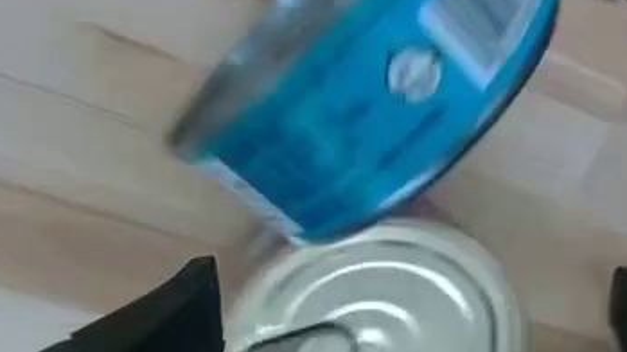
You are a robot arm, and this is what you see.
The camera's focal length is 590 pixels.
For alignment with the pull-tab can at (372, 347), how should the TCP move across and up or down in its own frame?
9 mm to the left / 37 mm down
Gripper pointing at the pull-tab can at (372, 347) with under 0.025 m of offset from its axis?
No
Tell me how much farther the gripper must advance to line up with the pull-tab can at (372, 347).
33 mm
